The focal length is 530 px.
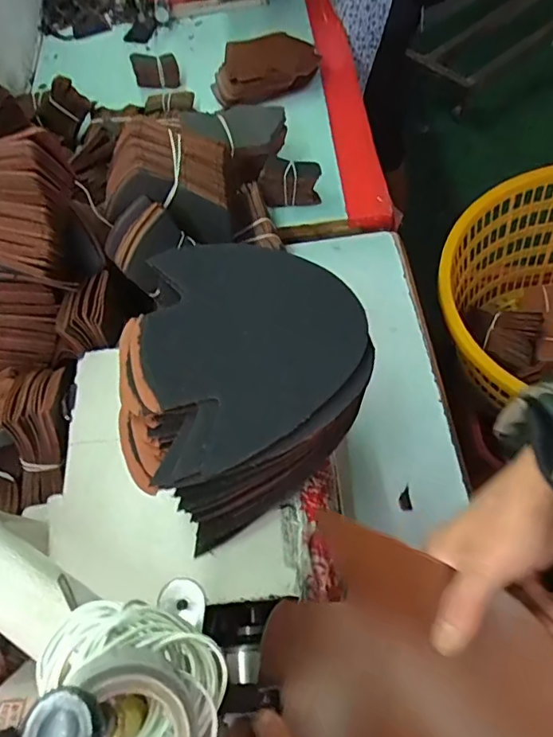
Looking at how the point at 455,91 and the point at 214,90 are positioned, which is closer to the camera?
the point at 214,90

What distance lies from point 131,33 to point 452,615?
1010 millimetres

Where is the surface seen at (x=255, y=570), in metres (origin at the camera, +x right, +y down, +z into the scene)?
(-0.015, 0.145, 0.381)

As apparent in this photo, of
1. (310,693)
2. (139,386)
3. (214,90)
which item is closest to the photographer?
(310,693)

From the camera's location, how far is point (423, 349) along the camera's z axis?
613 mm

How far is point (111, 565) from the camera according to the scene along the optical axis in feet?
1.291

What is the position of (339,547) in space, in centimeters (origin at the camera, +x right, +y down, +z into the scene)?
(4.3, 12.1, 35.8)

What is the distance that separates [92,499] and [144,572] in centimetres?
7.4

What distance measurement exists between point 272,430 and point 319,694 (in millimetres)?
169

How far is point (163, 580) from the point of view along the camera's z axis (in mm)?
383

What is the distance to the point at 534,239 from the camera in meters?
0.999

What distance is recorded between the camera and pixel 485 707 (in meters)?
0.303

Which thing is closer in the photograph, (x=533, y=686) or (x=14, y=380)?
(x=533, y=686)

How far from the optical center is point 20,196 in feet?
1.429

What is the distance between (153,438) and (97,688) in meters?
0.241

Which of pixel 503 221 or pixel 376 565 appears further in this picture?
pixel 503 221

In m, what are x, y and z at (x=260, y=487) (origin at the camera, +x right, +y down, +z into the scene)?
(-0.011, 0.086, 0.382)

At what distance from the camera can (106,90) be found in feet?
2.845

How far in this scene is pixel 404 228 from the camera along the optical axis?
1.796 m

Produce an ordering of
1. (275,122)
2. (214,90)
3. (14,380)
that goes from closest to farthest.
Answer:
(14,380) < (275,122) < (214,90)

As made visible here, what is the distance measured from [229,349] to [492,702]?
28.6 centimetres

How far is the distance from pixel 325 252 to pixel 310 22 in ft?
1.611

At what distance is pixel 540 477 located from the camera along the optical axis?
0.302 metres
